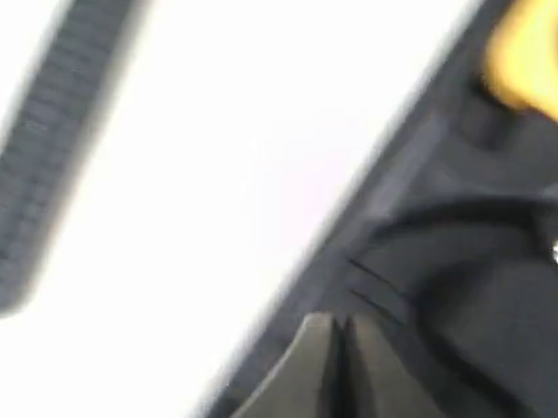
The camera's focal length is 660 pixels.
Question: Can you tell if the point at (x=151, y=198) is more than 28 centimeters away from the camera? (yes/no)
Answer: no

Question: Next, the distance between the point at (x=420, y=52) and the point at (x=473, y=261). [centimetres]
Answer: 7.2 centimeters

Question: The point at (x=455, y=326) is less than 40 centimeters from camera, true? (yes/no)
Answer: yes

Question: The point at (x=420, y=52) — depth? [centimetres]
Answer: 21.5 centimeters

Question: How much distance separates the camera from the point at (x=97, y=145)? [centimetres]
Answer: 21.0 centimeters

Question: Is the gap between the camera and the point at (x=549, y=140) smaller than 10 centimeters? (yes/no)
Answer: no

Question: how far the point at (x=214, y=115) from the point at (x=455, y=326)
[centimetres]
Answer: 9.8 centimeters

